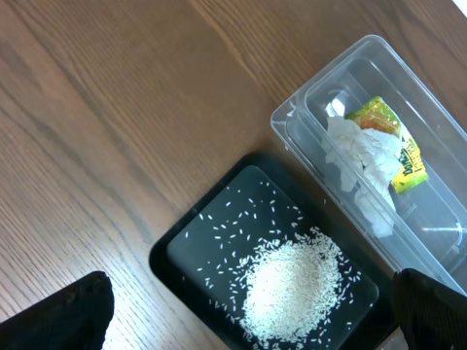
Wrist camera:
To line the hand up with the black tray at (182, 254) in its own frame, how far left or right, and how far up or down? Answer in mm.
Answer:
Move the gripper 83 millimetres to the left and 187 millimetres down.
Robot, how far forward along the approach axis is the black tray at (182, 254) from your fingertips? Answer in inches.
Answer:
Approx. 9.3 inches.
